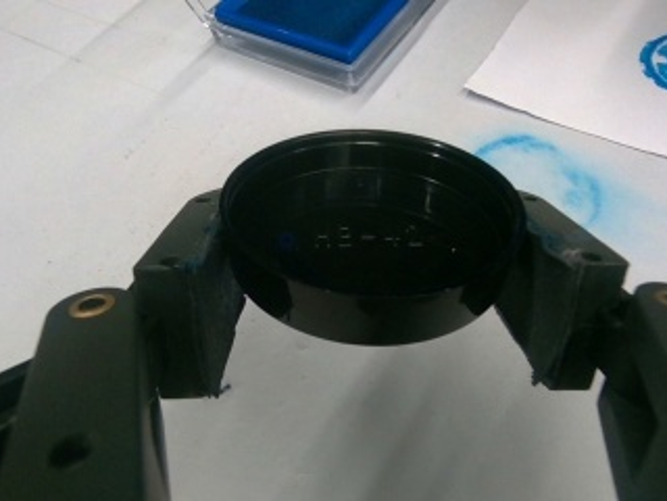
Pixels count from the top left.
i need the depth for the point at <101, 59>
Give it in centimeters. About 24.3 cm.
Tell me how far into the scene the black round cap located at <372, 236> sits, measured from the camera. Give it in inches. About 3.6 in.
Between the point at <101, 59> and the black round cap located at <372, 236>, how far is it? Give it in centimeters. About 22.4 cm.
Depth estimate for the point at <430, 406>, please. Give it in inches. About 5.1 in.
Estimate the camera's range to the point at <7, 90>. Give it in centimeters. About 24.3 cm.
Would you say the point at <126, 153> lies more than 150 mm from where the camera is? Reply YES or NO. YES.
